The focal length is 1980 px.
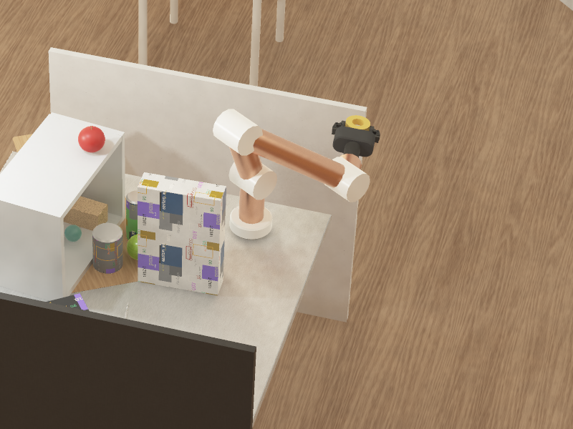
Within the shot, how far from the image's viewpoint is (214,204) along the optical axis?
184.29 inches

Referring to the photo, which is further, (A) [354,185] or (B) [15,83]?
(B) [15,83]

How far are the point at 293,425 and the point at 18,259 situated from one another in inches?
41.61

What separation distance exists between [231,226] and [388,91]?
1765 mm

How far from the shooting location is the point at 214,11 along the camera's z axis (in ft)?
22.963

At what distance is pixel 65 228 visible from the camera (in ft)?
16.427

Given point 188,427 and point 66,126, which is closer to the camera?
point 188,427

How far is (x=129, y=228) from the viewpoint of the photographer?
497.1cm

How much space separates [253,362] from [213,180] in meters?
1.311

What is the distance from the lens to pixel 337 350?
18.657ft

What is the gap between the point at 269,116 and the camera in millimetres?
5387

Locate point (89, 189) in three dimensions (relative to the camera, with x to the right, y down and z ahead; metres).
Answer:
(-0.501, -0.063, 5.039)

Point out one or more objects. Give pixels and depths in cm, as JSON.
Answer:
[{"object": "ball", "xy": [73, 233], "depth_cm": 493.9}]

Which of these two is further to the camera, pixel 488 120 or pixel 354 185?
pixel 488 120

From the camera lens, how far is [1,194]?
4.692 meters

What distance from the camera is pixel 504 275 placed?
5.974m

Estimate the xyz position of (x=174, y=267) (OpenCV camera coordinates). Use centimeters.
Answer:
(-27.3, 12.8, 483.1)

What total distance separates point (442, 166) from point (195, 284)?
5.630 ft
